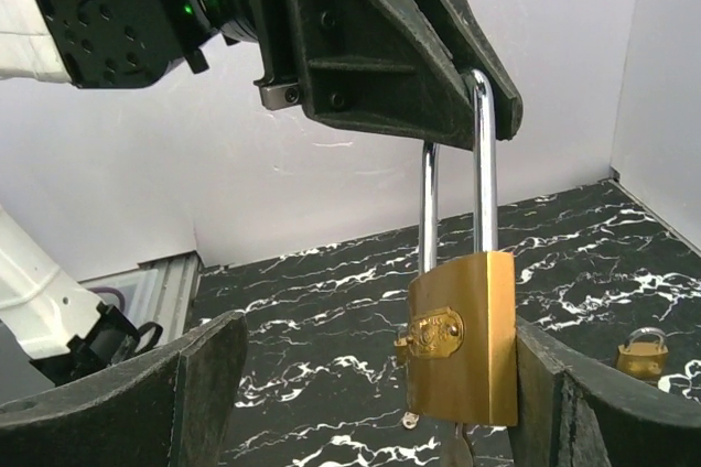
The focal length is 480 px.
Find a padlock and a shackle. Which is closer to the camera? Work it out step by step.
Padlock: at (640, 355), depth ≈ 49.0 cm
Shackle: at (478, 84), depth ≈ 15.4 cm
Comparison: 15.4 < 49.0
Closer to the camera: shackle
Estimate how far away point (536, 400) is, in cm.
10.7
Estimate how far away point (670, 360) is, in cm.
52.5
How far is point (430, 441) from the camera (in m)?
0.487
